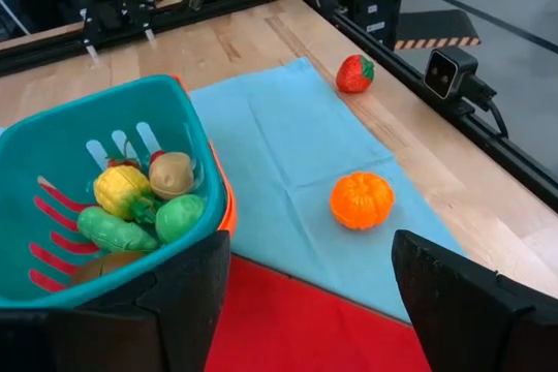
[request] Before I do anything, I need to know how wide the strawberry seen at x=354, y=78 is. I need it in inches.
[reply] 1.7 in
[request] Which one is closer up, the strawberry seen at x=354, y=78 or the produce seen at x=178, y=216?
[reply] The produce
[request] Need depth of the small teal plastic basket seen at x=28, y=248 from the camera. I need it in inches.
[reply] 9.8 in
